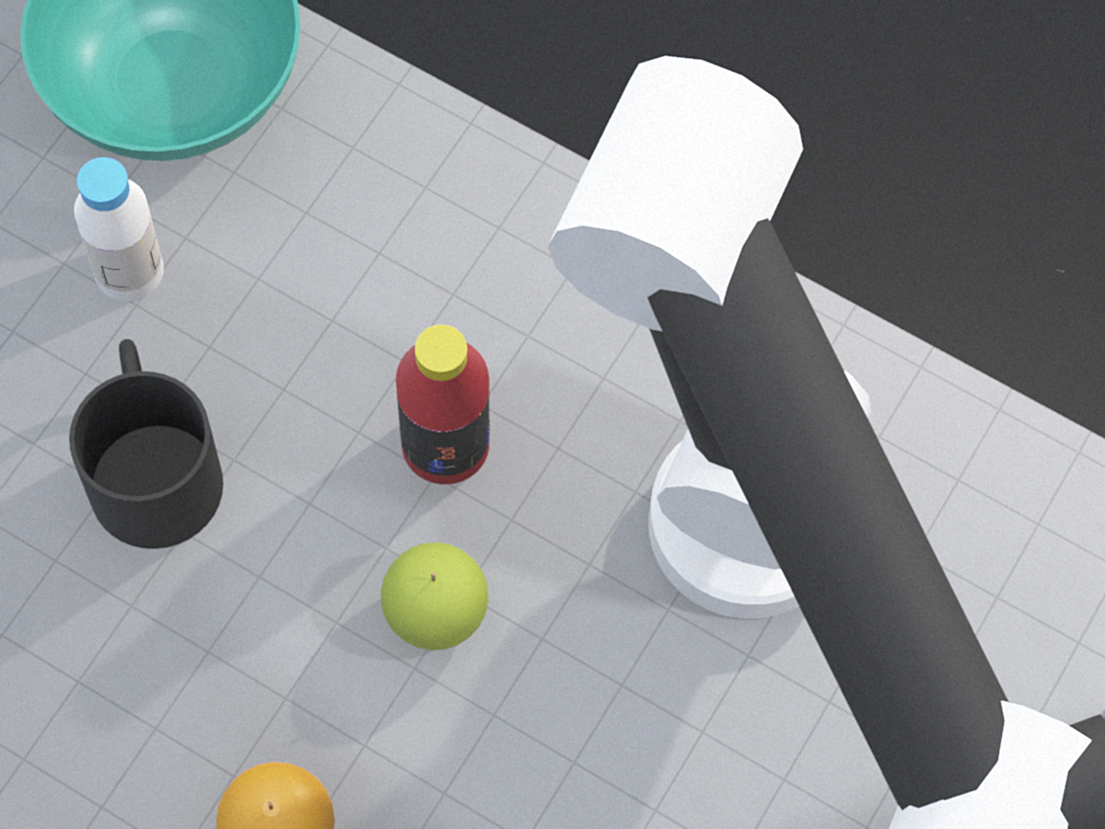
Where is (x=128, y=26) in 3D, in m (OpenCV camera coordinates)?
(-0.284, -0.260, 1.760)

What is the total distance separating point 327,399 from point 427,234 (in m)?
0.13

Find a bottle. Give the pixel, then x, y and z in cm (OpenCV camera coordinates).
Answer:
(443, 406), at (-6.4, -0.5, 154.2)

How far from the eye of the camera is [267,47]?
1739mm

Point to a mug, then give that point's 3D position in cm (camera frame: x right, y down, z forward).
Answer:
(146, 456), at (-25.4, 2.6, 164.3)

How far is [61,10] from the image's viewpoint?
5.674 feet

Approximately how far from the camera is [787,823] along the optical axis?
1.56 metres

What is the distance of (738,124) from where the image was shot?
1261 mm

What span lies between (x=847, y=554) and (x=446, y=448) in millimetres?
393

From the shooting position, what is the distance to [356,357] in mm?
1676

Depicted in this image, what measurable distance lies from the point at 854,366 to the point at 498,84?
1.09 metres

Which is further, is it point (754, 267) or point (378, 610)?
point (378, 610)

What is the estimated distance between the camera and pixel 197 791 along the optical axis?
1.56 meters

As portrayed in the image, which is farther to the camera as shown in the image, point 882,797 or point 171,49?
point 171,49

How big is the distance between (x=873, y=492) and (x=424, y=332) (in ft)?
1.17

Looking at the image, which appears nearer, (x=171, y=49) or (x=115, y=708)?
(x=115, y=708)

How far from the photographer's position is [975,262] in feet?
8.61

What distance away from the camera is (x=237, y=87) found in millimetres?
1744

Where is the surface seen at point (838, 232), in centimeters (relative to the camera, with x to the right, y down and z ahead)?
(28.7, -18.3, 263.6)
